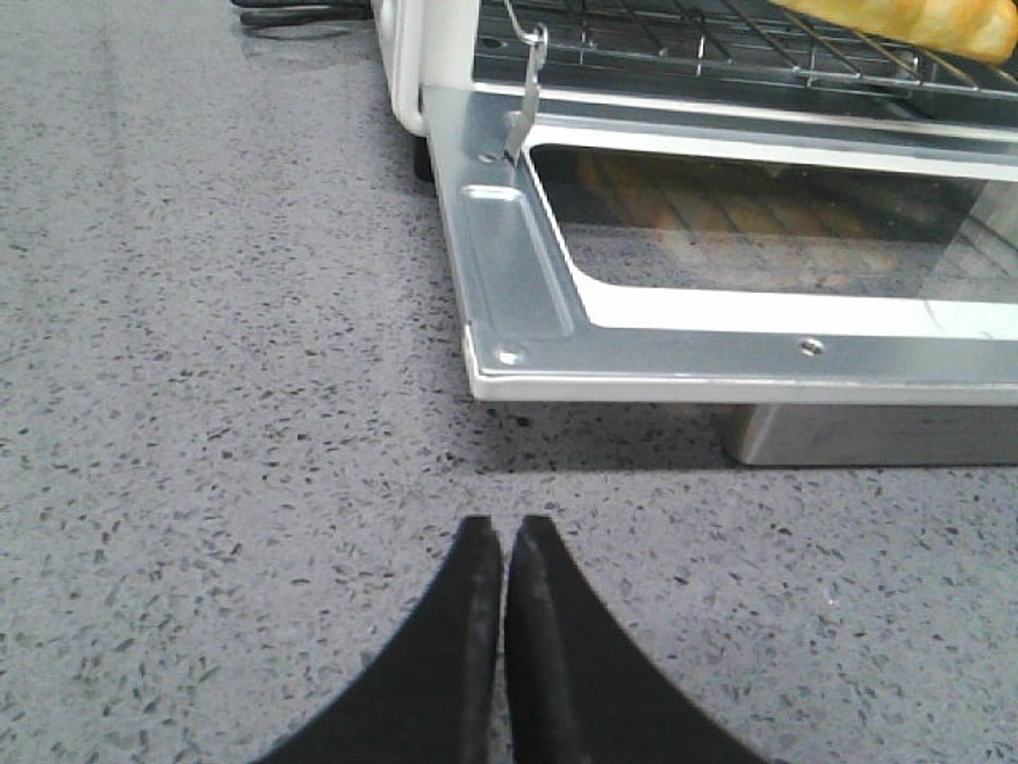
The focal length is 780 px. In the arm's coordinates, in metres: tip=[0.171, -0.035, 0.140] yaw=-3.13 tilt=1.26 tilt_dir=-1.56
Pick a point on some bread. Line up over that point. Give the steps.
Bread: at (977, 31)
Spot straight below the gripper: (495, 715)
Offset right in the picture: about 0.170 m
Offset up in the picture: about 0.227 m
Picture right, in the arm's axes = (cos(yaw), sin(yaw)) = (cos(-3.13), sin(-3.13)) = (-1.000, -0.012)
Picture up, in the arm's axes = (-sin(yaw), cos(yaw)) = (0.012, -1.000)
Move = offset right * picture right + offset up * picture up = 0.170 * (-1.000, -0.012) + 0.227 * (0.012, -1.000) = (-0.167, -0.229) m
New position = tip + move = (0.171, -0.035) + (-0.167, -0.229) = (0.004, -0.264) m
Distance to move = sqrt((-0.167)^2 + (-0.229)^2) = 0.283 m
Lined up before the move (within 0.02 m)? 0.283 >= 0.02, so no
